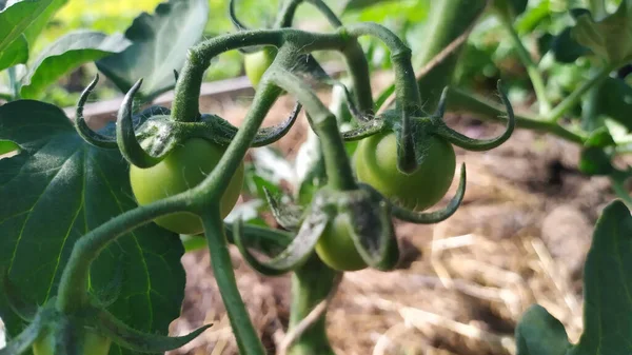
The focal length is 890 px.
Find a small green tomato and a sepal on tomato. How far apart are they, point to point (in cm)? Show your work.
Small green tomato: at (182, 180), depth ~ 15.8 cm
Sepal on tomato: at (296, 244), depth ~ 14.3 cm
Difference in the image plane ~ 2.3 cm
Depth difference = 15.8 - 14.3 = 1.5 cm
Total distance = sqrt(difference in the image plane**2 + depth difference**2) = sqrt(2.3**2 + 1.5**2) = 2.7 cm
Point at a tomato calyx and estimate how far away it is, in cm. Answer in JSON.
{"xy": [425, 130], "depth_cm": 16.2}
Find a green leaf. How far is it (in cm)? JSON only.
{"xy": [68, 58], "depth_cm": 20.3}
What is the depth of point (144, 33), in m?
0.225
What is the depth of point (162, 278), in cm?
17.8
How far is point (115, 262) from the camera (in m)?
0.173
